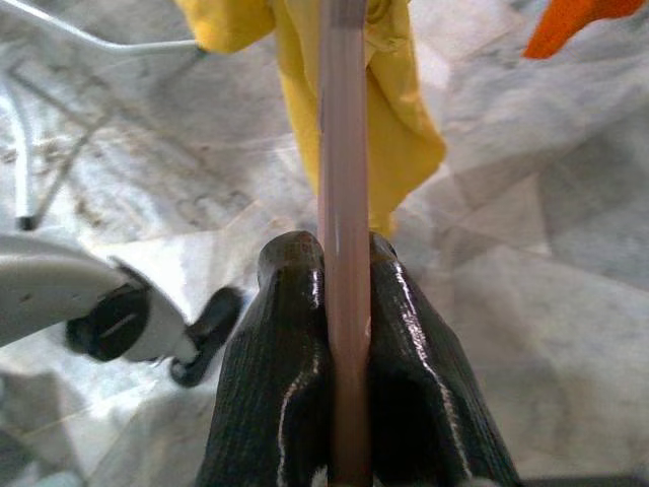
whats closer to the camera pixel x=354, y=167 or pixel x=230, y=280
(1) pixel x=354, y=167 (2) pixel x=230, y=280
(1) pixel x=354, y=167
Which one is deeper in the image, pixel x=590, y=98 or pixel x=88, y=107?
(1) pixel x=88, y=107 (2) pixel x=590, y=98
(1) pixel x=88, y=107
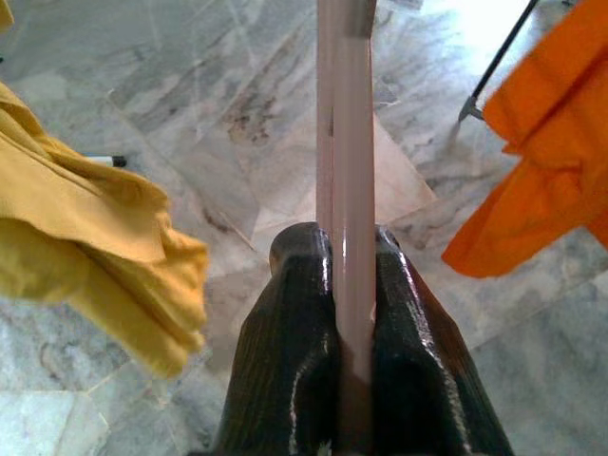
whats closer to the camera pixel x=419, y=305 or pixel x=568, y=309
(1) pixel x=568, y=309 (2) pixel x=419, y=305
(2) pixel x=419, y=305
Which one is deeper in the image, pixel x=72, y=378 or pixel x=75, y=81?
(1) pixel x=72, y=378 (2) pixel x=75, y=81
(2) pixel x=75, y=81
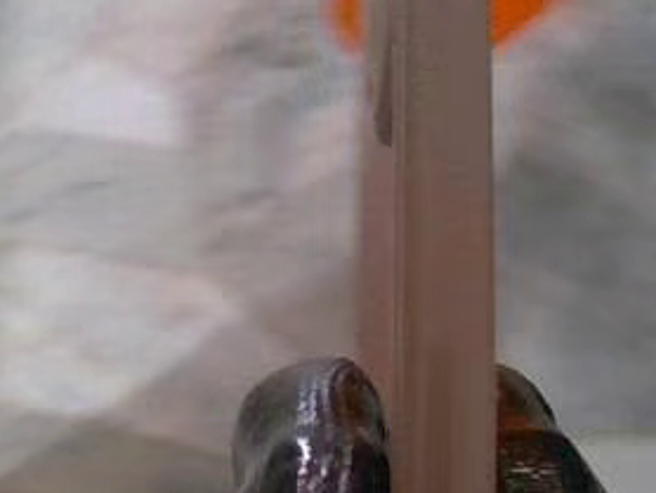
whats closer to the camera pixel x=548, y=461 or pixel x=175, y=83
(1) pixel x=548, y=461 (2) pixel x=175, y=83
(1) pixel x=548, y=461
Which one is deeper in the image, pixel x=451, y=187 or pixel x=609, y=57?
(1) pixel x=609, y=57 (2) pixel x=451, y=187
(1) pixel x=609, y=57
